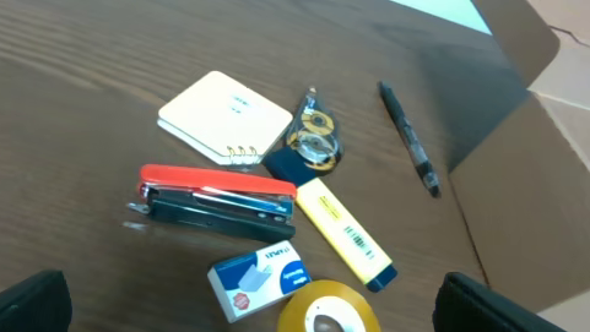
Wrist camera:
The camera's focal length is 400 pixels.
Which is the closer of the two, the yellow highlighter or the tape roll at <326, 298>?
The tape roll
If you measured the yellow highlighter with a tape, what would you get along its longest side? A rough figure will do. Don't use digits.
Eleven centimetres
